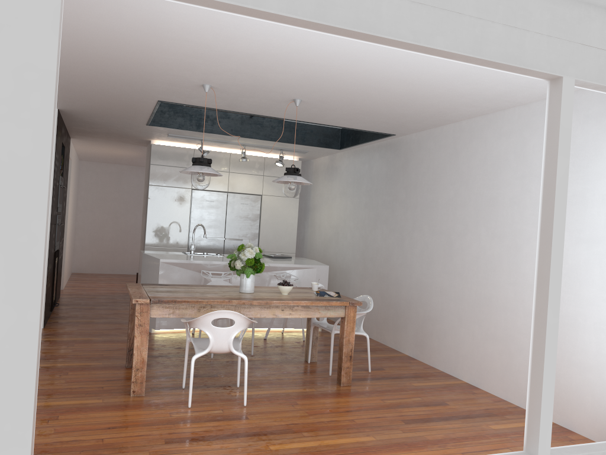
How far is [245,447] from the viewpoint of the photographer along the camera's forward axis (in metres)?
3.16

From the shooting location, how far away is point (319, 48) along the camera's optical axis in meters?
3.40

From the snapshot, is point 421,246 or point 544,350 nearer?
point 544,350

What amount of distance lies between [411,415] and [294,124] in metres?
4.53

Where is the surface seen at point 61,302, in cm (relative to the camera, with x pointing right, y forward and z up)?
(-357, 778, -111)

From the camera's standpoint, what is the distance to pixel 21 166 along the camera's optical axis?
1.94 m

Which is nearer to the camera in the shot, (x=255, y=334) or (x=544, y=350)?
(x=544, y=350)

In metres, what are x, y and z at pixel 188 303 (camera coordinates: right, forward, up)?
(-0.87, 4.01, -0.58)

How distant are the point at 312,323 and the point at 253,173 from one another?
3785 millimetres

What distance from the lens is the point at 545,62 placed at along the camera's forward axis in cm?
294

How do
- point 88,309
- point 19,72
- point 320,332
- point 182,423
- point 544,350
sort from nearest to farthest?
1. point 19,72
2. point 544,350
3. point 182,423
4. point 320,332
5. point 88,309

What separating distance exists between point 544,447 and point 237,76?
330cm

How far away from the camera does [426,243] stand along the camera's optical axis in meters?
5.66

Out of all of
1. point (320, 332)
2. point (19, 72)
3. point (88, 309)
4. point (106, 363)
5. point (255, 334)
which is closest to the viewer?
point (19, 72)

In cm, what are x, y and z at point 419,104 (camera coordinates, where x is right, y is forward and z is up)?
(104, 469, 110)

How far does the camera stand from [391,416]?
152 inches

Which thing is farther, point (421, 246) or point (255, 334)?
point (255, 334)

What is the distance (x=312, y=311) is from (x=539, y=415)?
200 cm

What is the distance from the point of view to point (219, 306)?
415 cm

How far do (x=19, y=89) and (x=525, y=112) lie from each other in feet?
12.7

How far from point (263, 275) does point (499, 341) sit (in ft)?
9.84

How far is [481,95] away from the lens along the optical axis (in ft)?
14.0

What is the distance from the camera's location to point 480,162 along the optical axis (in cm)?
493
